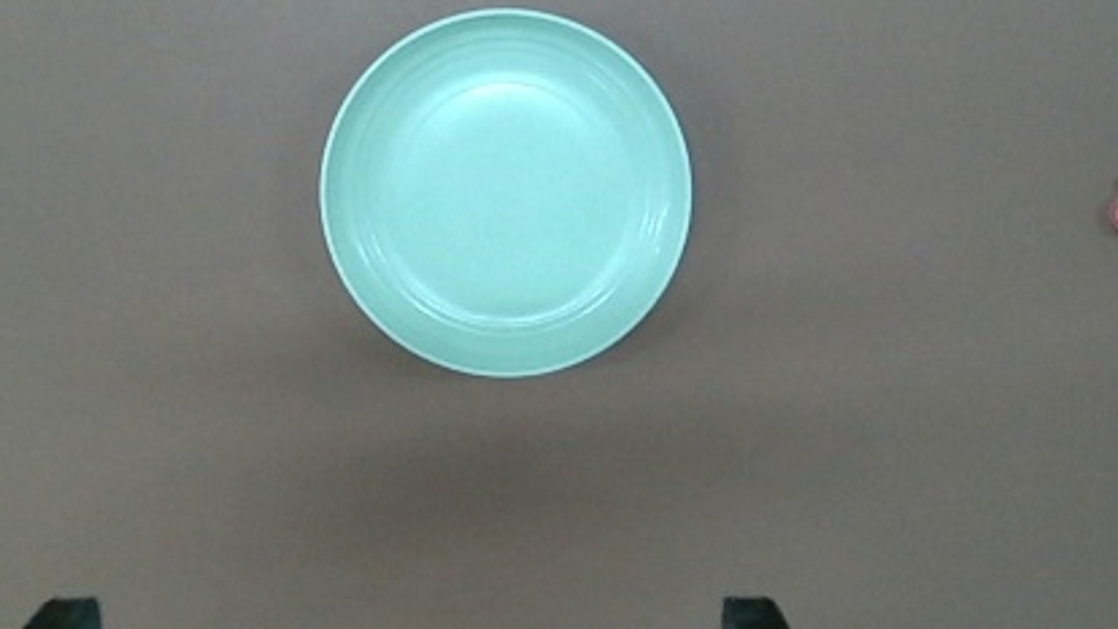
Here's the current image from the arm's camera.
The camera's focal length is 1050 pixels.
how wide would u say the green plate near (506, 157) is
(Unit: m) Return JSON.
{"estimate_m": 0.196}
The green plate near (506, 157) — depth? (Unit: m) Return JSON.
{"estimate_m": 0.577}
